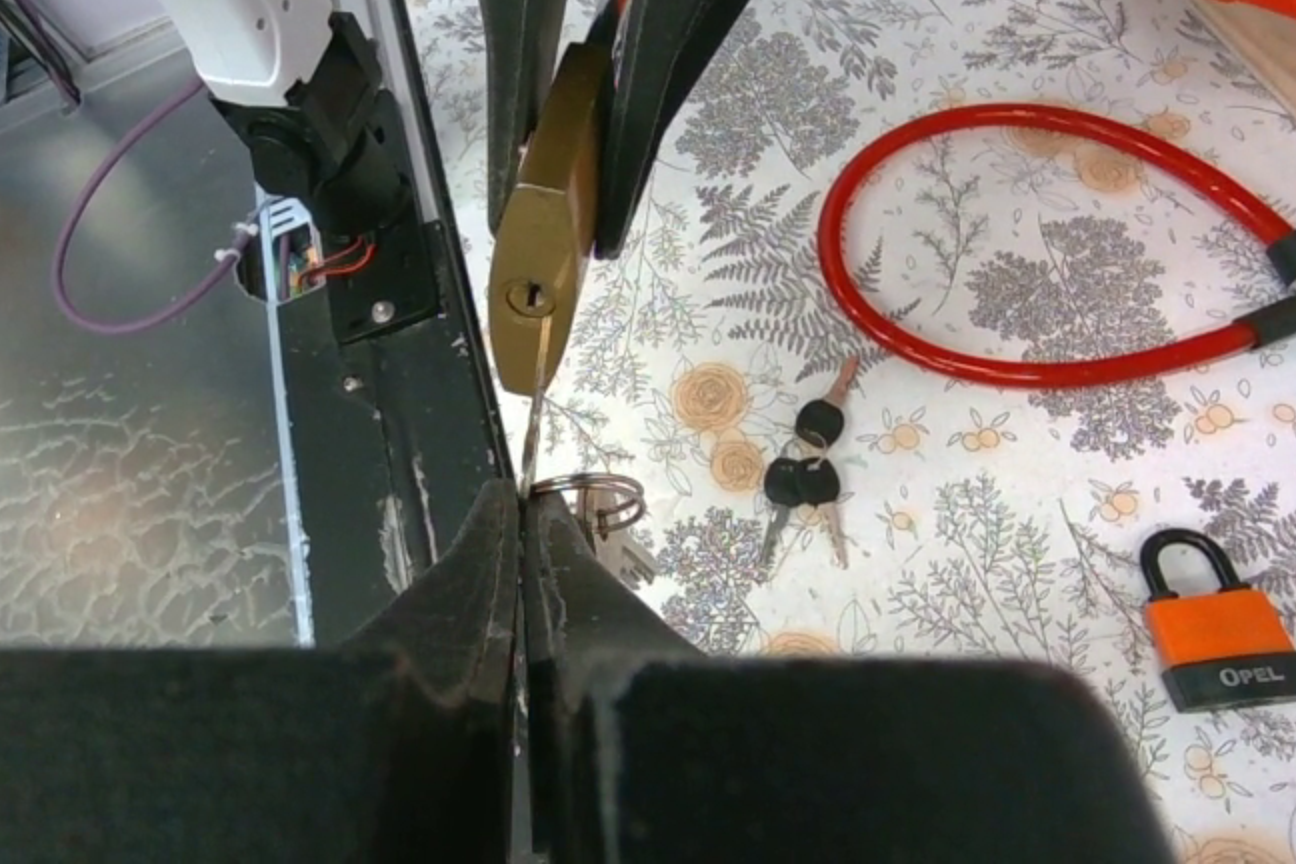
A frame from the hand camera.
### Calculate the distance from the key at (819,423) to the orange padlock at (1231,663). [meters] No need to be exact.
0.19 metres.

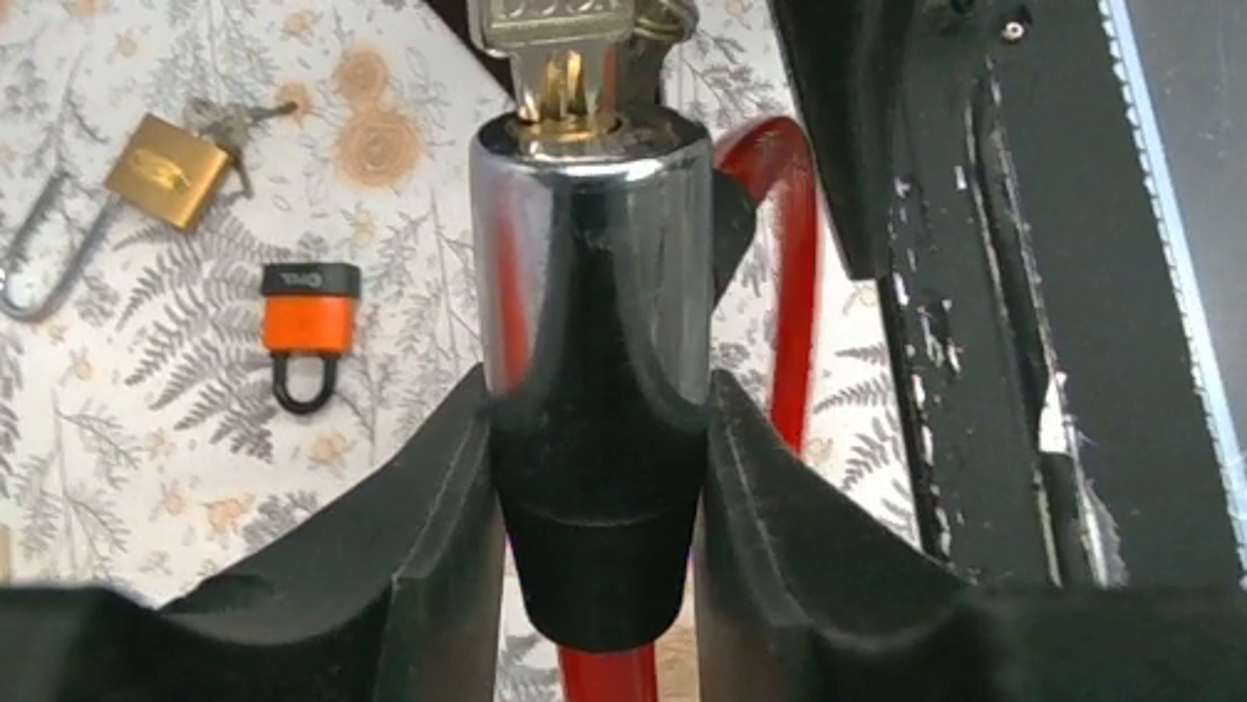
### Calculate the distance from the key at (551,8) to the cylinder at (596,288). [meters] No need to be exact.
0.03 metres.

